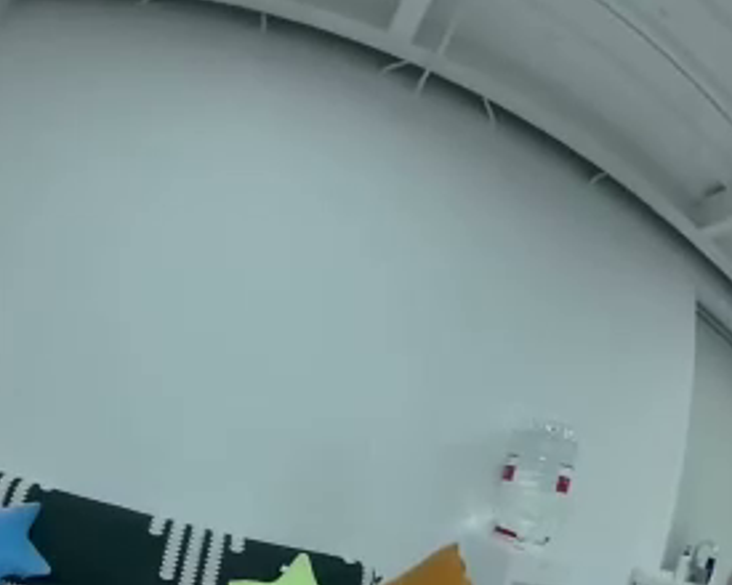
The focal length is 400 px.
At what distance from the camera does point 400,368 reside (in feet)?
4.776

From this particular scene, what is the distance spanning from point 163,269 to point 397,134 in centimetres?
112.7

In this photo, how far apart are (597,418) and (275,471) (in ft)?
4.864

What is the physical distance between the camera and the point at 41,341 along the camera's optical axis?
1.095 meters

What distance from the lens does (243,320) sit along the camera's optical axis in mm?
1333

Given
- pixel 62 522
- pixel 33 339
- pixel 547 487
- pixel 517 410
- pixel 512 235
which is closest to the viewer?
pixel 62 522

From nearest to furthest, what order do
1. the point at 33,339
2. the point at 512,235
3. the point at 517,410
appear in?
the point at 33,339 < the point at 517,410 < the point at 512,235

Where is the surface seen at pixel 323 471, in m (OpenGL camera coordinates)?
(-0.137, -0.592, -1.239)

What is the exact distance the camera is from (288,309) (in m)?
1.396

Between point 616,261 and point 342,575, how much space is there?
6.661ft

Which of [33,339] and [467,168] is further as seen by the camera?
[467,168]

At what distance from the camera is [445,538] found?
1.294 m

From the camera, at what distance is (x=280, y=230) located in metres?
1.490

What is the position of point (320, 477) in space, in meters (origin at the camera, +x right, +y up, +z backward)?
(-0.145, -0.608, -1.229)

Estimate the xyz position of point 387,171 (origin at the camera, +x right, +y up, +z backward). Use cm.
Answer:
(8.9, 49.7, -173.1)

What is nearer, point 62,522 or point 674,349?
point 62,522

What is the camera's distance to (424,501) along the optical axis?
51.85 inches

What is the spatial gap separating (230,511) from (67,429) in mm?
606

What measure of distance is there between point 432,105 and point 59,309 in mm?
1778

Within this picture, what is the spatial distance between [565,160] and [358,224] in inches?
51.55

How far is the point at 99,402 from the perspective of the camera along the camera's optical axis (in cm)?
108.9

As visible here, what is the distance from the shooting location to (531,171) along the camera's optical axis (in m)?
2.032

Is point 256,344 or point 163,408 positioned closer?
point 163,408
